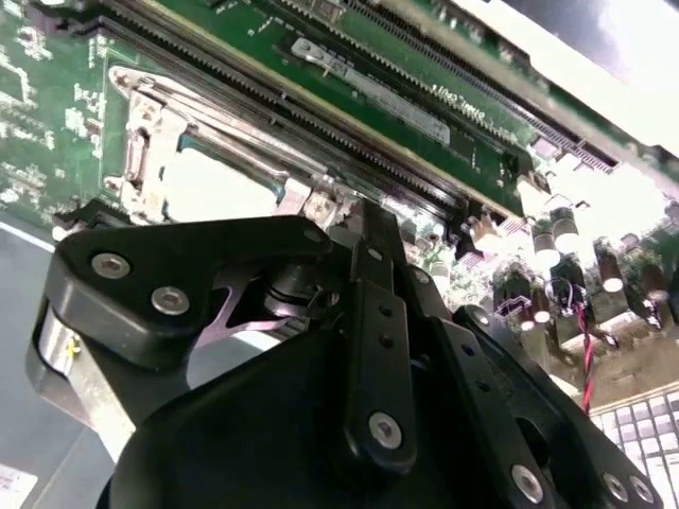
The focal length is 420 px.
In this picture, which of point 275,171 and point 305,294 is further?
point 275,171

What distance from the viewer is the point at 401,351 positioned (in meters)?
0.084

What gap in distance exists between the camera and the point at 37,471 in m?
0.171

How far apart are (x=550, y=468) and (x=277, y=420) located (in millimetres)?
64

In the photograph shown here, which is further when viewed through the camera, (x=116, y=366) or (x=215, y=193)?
(x=215, y=193)

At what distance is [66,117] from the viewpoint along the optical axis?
0.541 ft

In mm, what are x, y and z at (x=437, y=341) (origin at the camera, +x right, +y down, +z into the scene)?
(23, 21, 97)

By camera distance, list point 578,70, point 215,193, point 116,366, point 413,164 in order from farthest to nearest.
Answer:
1. point 215,193
2. point 413,164
3. point 116,366
4. point 578,70

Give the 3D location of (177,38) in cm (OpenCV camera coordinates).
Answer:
(-4.9, -6.5, 12.7)

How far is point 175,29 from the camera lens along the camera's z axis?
12.5cm

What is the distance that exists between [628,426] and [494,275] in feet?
0.229

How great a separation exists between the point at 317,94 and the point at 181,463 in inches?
3.18

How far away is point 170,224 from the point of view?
0.297 ft

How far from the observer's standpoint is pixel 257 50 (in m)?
0.099

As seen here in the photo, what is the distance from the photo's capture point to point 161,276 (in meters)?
0.078

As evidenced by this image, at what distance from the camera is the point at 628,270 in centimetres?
15.4

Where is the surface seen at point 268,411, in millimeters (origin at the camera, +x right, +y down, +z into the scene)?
(-11, 26, 67)

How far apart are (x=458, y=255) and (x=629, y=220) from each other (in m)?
0.058

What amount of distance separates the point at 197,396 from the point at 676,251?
0.529ft

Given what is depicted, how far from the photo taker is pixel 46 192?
0.663ft

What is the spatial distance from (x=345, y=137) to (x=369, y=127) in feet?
0.124

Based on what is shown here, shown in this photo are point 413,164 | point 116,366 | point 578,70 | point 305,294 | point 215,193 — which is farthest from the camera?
point 215,193

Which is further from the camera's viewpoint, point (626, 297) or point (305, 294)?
point (626, 297)
